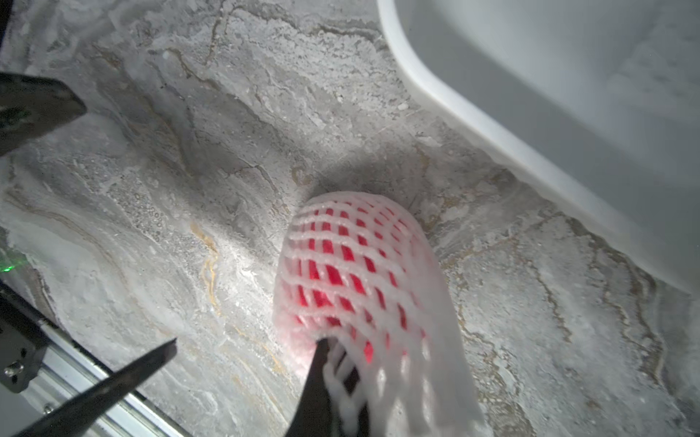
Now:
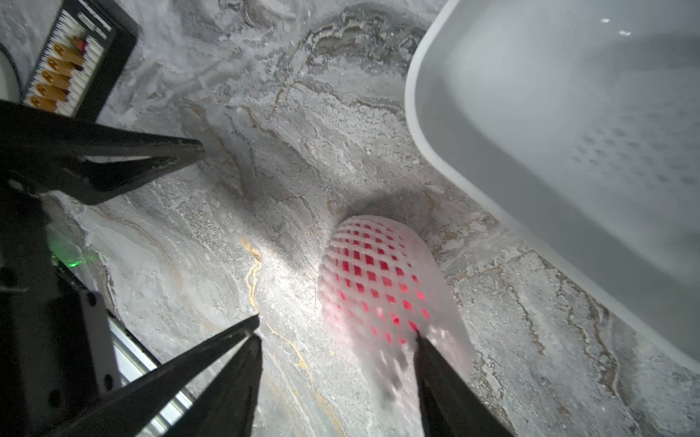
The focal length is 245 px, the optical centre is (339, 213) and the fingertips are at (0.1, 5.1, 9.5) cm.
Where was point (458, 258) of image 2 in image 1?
[462, 229]
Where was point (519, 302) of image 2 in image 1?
[540, 279]
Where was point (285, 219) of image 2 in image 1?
[240, 197]
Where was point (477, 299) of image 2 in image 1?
[487, 280]
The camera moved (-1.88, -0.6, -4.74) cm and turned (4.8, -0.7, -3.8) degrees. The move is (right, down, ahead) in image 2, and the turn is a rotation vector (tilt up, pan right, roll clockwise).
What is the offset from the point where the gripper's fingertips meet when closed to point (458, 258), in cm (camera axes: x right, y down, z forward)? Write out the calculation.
Same point in image 1: (462, 229)
Lens distortion: small
With the camera's turn undone = (462, 229) rotated by (-4.8, 0.7, 3.8) degrees = (465, 258)
Disparity in x = 465 - 458 = 7 px, too small to triangulate
Estimated depth ~ 20.2 cm
Right of the camera ~ 9.9 cm
Down from the camera ~ 3.4 cm
Offset = (right, down, depth) - fingertips = (9.9, 3.4, 20.2) - (0.1, 5.1, 9.5) = (9.8, -1.7, 10.7) cm
Between the fingers? no
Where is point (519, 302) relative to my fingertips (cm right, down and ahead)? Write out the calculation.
Same point in image 1: (540, 279)
Lens distortion: small
With the camera's turn undone = (540, 279) rotated by (-4.8, 0.7, 3.8) degrees = (545, 316)
Disparity in x = 545 - 519 = 26 px
Pixels from centre = 545 - 339 = 206 px
Depth = (focal length * move right - pixels from centre * move ahead) / disparity = (245 * (-1.88) - 206 * (-4.74)) / 26 = (-460.6 - (-976.44)) / 26 = 515.84 / 26 = 19.8 cm
Right of the camera ~ 14.6 cm
Down from the camera ~ 6.7 cm
Offset = (right, down, depth) - fingertips = (14.6, 6.7, 19.8) - (0.1, 5.1, 9.5) = (14.5, 1.6, 10.3) cm
Between the fingers? no
